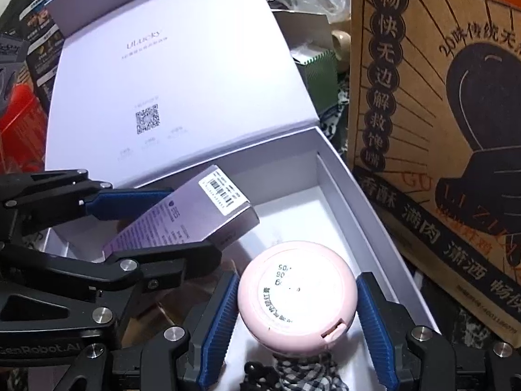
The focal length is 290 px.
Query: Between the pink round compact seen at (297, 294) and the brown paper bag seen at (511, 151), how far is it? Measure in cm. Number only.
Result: 9.6
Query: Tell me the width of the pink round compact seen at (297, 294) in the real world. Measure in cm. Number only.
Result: 4.6
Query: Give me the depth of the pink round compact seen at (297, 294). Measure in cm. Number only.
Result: 10.4
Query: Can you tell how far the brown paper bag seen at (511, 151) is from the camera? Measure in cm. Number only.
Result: 7.9
